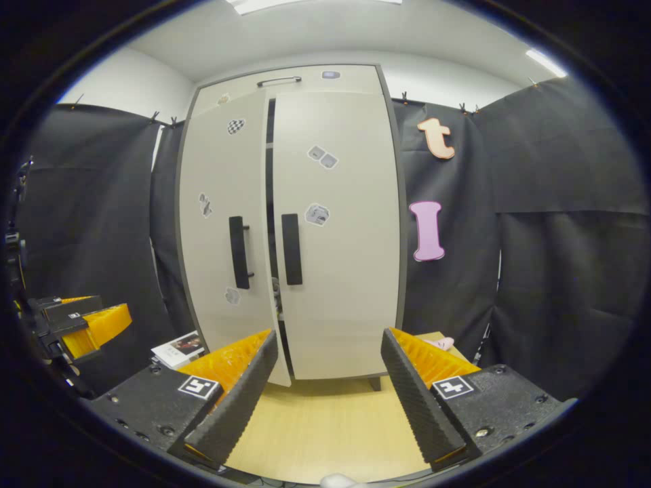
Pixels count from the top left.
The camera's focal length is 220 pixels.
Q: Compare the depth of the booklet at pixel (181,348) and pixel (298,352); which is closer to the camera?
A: Pixel (298,352).
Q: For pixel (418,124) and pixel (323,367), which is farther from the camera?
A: Pixel (418,124).
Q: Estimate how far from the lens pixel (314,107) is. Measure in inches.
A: ~14.8 inches.
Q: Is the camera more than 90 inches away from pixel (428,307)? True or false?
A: False.
